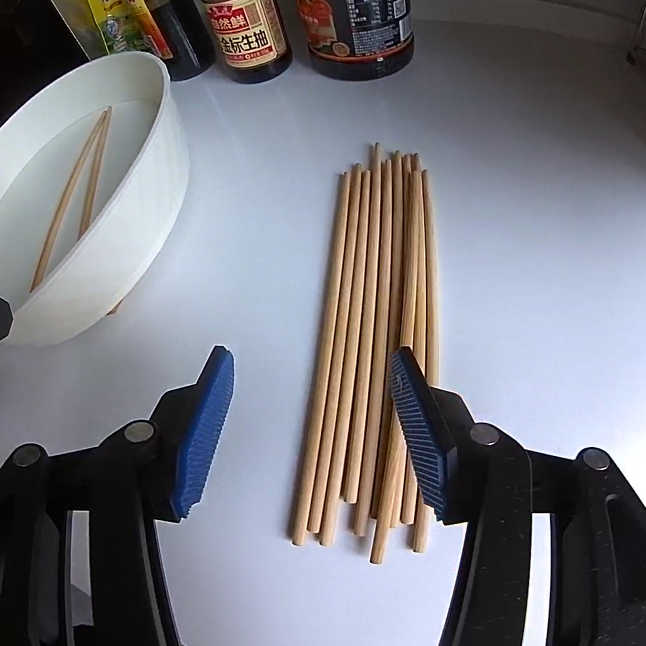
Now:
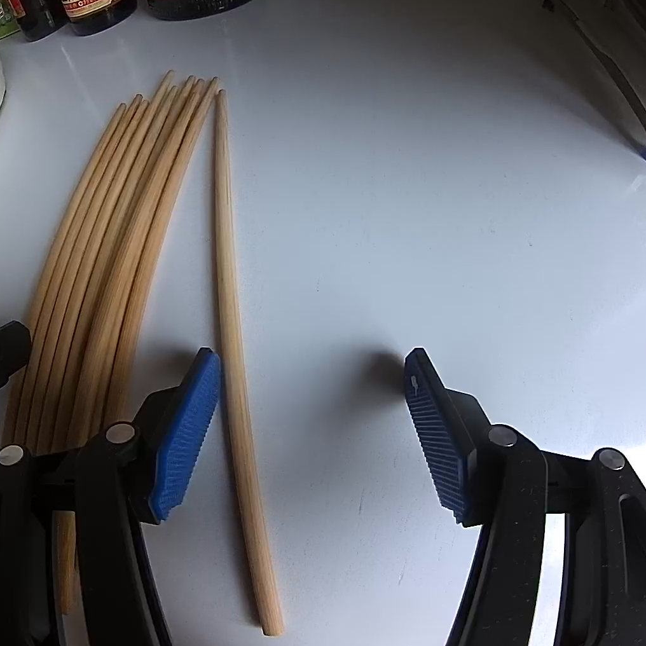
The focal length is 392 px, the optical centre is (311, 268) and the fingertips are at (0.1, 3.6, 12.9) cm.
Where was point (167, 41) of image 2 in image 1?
[330, 97]
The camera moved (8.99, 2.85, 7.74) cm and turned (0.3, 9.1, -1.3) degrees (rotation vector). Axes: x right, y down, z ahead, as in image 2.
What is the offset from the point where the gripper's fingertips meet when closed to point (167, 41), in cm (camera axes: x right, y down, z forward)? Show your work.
Same point in image 1: (330, 97)
Lens distortion: too large to triangulate
Depth ≈ 23.4 cm
Right of the camera ≈ -10.4 cm
Down from the camera ≈ -16.4 cm
From the fingertips = (right, down, depth) - fingertips = (-10.4, -16.4, 23.4) - (0.1, 3.6, 12.9) = (-10.5, -20.0, 10.5) cm
Between the fingers? no
